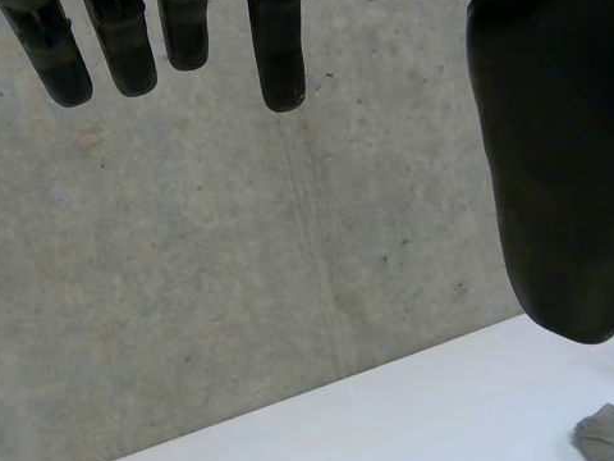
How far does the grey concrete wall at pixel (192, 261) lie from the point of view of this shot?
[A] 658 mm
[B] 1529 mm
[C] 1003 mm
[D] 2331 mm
A
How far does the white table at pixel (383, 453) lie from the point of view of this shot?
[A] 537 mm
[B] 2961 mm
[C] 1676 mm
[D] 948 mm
A
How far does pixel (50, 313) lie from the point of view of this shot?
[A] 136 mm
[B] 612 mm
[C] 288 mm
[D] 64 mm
B
